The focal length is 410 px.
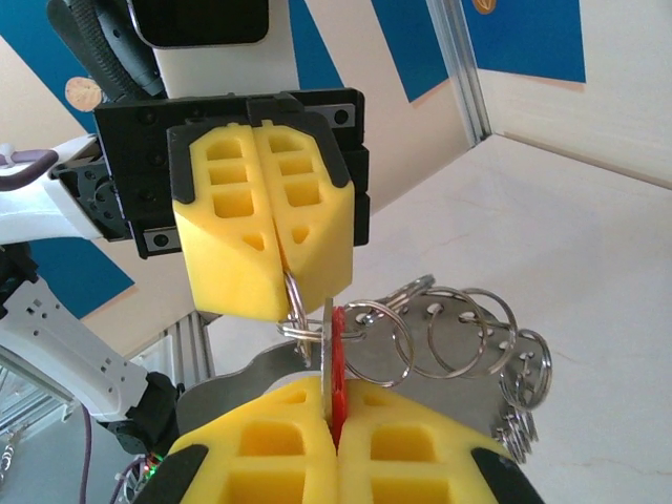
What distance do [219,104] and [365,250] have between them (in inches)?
24.62

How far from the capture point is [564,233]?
585 mm

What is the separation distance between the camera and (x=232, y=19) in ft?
0.437

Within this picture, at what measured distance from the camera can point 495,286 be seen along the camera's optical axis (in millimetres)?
573

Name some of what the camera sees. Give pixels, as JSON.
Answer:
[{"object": "red key", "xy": [338, 369]}, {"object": "small steel keyring", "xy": [295, 307]}, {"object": "perforated metal strip", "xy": [441, 390]}]

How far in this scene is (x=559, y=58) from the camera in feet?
2.032

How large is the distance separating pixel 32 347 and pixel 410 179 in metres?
0.732

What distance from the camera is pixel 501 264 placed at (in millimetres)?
597

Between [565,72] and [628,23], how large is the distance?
0.126m

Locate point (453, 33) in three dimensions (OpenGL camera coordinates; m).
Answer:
(0.223, 0.411, -0.768)

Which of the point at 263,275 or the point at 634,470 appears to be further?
the point at 634,470

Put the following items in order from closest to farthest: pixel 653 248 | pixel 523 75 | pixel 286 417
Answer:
pixel 286 417
pixel 653 248
pixel 523 75

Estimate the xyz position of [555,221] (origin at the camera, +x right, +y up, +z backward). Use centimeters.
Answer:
(33.0, 4.6, -60.9)

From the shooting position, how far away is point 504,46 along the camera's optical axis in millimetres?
704

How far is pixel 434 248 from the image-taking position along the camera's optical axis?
68.4 centimetres

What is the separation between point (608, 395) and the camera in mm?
413

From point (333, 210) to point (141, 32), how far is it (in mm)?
86

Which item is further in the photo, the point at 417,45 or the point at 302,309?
the point at 417,45
